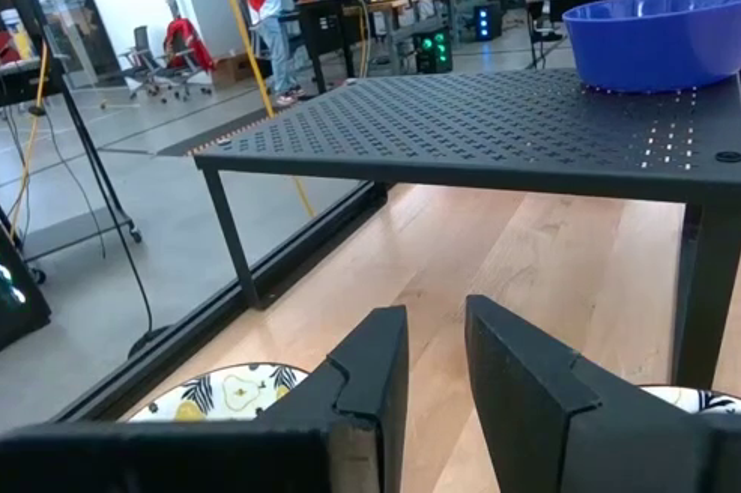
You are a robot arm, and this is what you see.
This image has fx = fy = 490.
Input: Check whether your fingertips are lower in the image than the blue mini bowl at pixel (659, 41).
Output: yes
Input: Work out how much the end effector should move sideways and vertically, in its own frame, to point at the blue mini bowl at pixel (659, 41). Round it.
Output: 0.14 m right, 0.06 m up
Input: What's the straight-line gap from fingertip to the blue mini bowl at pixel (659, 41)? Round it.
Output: 0.24 m
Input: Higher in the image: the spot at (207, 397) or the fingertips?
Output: the fingertips
